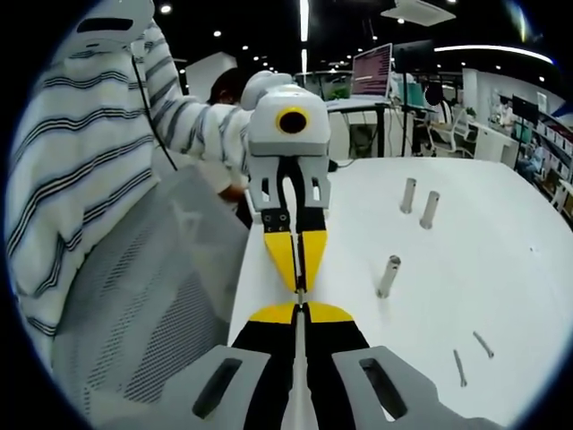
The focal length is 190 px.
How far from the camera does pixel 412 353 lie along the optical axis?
132 millimetres

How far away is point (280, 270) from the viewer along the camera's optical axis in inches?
5.34

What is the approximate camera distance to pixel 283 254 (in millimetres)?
138

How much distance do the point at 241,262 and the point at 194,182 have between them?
0.502ft

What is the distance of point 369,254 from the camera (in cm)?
25.5

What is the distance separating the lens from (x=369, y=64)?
0.538 metres

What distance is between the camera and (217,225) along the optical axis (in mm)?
291

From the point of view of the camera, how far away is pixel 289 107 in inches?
5.11

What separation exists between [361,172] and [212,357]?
0.503m

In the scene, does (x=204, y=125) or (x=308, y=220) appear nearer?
(x=308, y=220)

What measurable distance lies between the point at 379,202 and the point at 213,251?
0.316 meters

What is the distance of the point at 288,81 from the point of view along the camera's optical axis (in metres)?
0.152

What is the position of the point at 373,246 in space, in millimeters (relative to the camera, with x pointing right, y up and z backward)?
(117, -42, -265)

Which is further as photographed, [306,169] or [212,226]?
[212,226]

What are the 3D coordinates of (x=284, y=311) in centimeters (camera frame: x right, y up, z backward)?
(-0.6, -5.1, -9.6)

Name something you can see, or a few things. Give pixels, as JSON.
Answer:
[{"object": "striped sleeve", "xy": [99, 134]}]

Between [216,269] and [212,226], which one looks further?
[212,226]

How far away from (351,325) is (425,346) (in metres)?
0.156
